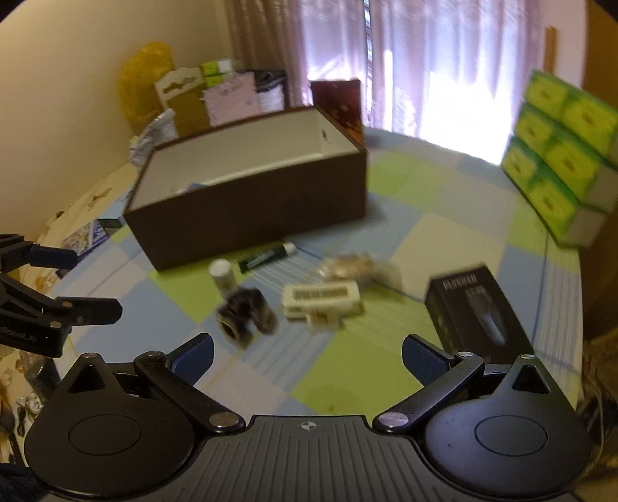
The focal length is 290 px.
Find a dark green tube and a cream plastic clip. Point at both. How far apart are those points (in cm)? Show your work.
Dark green tube: pixel (267, 255), depth ≈ 38.5 cm
Cream plastic clip: pixel (321, 299), depth ≈ 30.6 cm
Gap in the image plane ≈ 8.5 cm
Depth gap = 38.5 - 30.6 = 7.9 cm
Total distance = √(gap in the image plane² + depth gap²) = √(8.5² + 7.9²) = 11.6 cm
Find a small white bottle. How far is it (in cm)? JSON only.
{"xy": [223, 276], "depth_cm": 32.1}
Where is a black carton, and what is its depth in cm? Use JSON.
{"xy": [475, 313], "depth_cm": 24.8}
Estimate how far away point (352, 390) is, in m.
0.258
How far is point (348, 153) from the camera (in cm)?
33.8
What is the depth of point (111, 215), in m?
0.666
